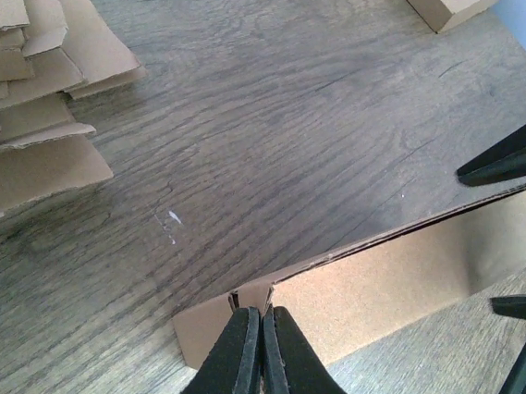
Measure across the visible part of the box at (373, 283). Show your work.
True size ≈ 3.1 cm
Edge pixels: (358, 242), (391, 332)
Size in pixels = √((391 − 358)² + (332 − 242)²) = 96 px
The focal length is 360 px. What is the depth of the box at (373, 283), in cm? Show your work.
Distance = focal length × true size ÷ size in pixels = 360 × 3.1 ÷ 96 = 11.6 cm
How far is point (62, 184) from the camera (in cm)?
20.3
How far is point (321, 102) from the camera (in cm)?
34.6
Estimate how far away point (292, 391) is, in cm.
5.4
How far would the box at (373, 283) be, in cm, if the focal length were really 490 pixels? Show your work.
Distance = focal length × true size ÷ size in pixels = 490 × 3.1 ÷ 96 = 15.8 cm
